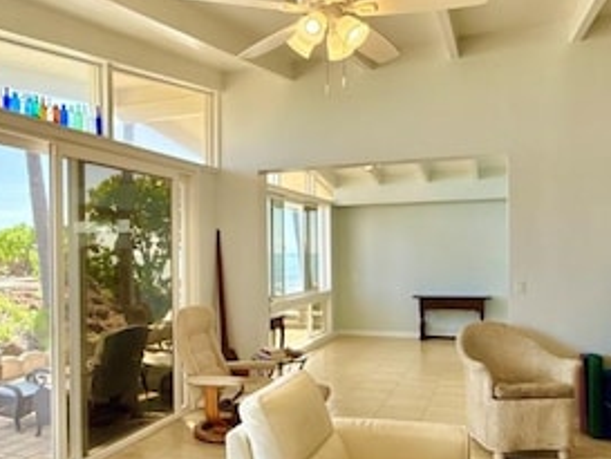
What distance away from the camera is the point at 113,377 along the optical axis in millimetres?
4311

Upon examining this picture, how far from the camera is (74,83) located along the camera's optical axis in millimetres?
4227

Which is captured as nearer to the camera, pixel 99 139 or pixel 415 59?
pixel 99 139

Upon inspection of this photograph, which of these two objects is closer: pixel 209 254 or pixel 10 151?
pixel 10 151

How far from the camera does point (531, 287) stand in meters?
4.86

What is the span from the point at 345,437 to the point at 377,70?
3.60 metres

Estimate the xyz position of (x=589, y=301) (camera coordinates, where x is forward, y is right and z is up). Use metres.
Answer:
(4.74, 2.32, -0.61)

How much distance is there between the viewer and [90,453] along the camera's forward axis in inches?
155

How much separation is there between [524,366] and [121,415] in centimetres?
331

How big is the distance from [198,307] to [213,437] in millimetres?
1092

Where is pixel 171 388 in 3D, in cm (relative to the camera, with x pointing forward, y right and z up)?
(513, -129, -151)

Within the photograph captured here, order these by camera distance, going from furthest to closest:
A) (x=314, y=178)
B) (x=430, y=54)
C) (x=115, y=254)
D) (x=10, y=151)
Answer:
(x=314, y=178) > (x=430, y=54) > (x=115, y=254) > (x=10, y=151)

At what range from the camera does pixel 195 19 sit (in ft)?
14.2

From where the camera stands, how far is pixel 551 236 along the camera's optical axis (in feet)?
15.9

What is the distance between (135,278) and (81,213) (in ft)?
2.79

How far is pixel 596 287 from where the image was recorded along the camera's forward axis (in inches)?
186

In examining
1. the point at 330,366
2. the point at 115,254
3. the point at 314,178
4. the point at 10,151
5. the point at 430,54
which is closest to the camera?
the point at 10,151

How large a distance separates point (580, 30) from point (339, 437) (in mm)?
3687

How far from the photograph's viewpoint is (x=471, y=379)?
14.3 feet

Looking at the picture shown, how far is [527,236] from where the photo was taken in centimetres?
489

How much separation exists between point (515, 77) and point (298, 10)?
113 inches

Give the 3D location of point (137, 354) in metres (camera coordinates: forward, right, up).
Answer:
(4.63, -1.45, -1.08)

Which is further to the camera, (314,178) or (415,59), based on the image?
(314,178)
